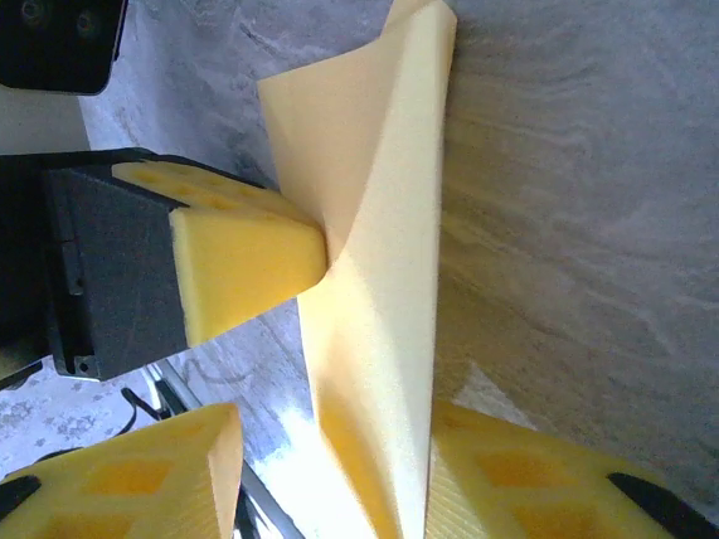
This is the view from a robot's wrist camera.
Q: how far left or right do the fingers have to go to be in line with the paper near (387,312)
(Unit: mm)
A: The lateral shift required before the jaws line up with the paper near (387,312) is 15 mm right.
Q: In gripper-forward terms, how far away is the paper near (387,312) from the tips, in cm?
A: The approach depth from the fingertips to the paper near (387,312) is about 2.6 cm.
